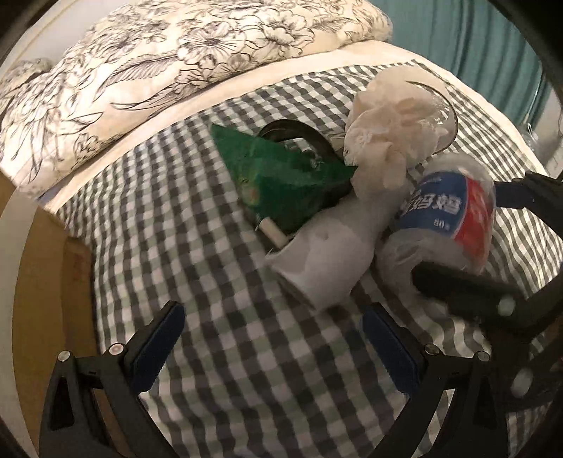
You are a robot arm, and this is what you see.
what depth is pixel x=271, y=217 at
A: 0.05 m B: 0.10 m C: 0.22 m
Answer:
B: 0.10 m
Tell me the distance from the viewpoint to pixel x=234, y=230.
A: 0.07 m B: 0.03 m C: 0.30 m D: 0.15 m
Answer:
D: 0.15 m
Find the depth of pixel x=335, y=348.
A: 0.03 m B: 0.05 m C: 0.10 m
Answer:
C: 0.10 m
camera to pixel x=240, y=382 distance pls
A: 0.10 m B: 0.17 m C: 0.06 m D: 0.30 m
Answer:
A: 0.10 m
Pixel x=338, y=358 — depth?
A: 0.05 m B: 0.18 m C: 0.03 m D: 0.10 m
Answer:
D: 0.10 m
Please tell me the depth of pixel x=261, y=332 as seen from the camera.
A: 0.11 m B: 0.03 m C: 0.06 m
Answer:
A: 0.11 m
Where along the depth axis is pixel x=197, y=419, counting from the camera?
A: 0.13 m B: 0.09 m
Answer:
B: 0.09 m
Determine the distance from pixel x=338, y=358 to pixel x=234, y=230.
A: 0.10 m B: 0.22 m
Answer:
A: 0.10 m
